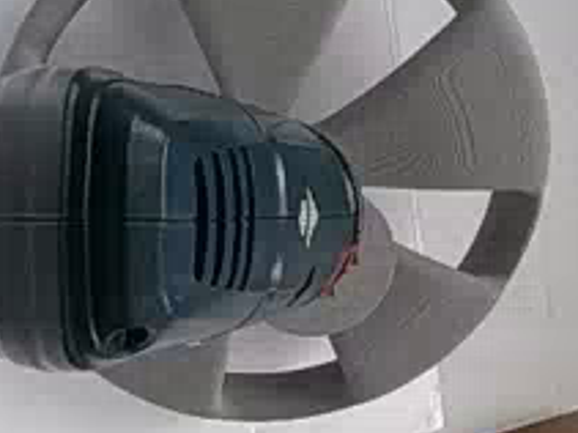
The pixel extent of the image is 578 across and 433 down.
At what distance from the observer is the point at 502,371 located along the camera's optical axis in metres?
1.256

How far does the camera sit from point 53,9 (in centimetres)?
27.1

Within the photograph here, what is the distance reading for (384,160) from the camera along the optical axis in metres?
0.307

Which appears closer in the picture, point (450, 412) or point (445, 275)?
point (445, 275)

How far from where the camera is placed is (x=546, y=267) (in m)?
1.200

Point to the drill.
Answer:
(168,215)

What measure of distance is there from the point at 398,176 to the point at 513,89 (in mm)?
66

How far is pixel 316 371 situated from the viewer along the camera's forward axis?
369mm

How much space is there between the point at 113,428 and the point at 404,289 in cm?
22.7

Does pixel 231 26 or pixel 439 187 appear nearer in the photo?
pixel 231 26

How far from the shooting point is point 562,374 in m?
1.305

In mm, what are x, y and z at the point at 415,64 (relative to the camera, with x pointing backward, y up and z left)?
(-290, 72, -58)

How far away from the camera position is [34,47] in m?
0.270

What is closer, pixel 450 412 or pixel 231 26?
pixel 231 26

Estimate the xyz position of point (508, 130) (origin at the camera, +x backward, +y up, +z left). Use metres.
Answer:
(-0.303, 0.042, -0.104)

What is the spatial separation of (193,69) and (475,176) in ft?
0.527

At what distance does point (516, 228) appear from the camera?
0.338 meters
